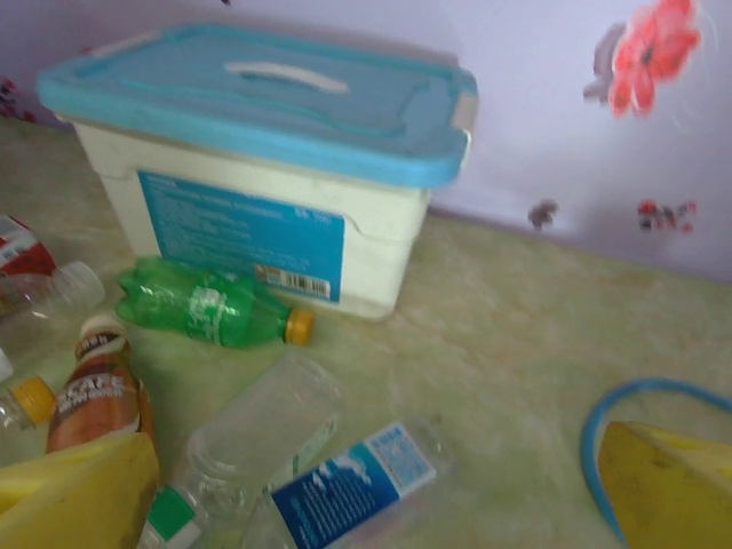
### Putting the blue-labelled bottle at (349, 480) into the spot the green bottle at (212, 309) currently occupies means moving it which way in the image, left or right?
Left

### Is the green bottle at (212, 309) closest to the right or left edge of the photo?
Left

